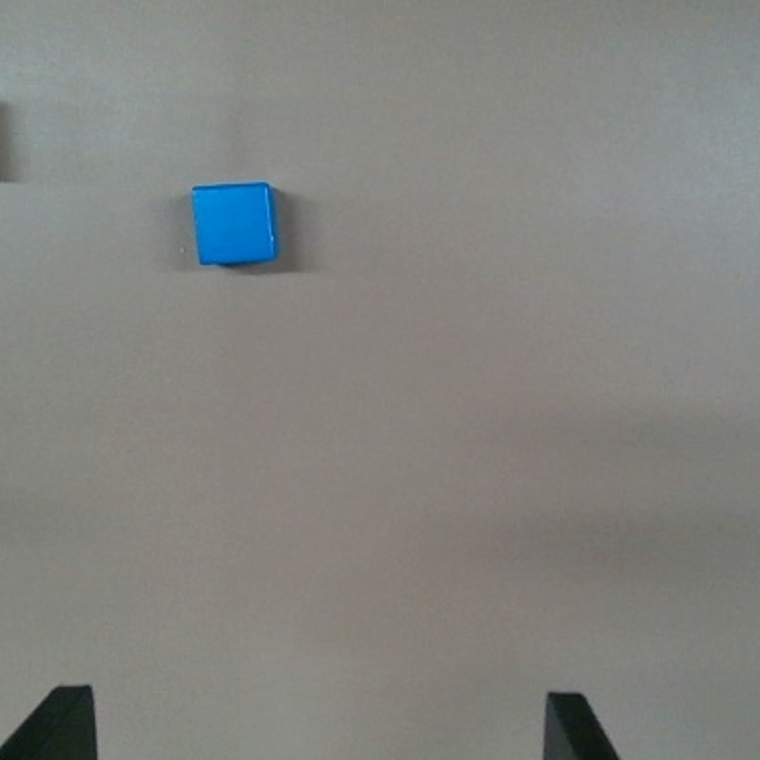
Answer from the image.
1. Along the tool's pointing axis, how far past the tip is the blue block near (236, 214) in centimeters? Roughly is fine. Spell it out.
Thirty-five centimetres
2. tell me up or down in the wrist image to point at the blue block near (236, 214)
Up
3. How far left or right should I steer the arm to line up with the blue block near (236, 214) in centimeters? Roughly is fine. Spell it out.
Left by eight centimetres
